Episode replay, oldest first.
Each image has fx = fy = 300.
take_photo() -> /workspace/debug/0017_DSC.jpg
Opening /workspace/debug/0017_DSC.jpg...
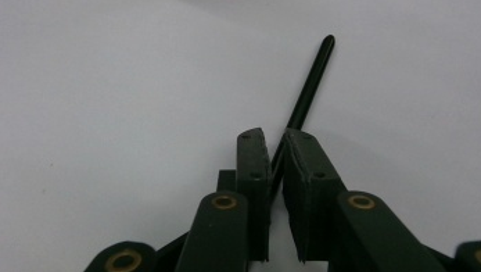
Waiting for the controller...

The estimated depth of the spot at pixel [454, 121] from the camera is 0.12 m.
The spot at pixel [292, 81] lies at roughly 0.13 m from the camera.
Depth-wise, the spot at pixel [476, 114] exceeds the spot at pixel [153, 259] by 0.07 m.
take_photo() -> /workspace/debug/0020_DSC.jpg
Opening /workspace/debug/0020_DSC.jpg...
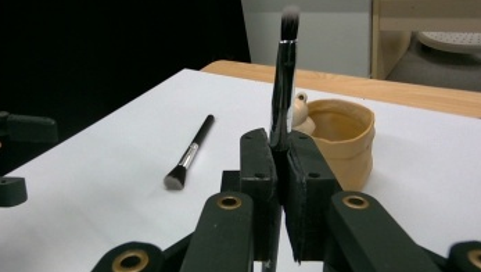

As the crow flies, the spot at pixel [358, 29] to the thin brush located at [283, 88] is 1.50 m.
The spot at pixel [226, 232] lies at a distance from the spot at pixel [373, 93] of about 0.47 m.
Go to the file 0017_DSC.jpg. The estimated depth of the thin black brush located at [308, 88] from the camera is 0.12 m.
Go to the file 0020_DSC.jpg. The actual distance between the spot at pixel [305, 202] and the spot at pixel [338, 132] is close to 0.25 m.
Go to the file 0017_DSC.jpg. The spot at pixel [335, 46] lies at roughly 0.13 m from the camera.
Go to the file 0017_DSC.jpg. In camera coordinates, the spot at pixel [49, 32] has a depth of 0.13 m.
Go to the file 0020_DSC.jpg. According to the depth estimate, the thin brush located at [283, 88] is 0.09 m from the camera.
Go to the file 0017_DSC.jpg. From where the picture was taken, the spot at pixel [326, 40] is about 0.13 m away.
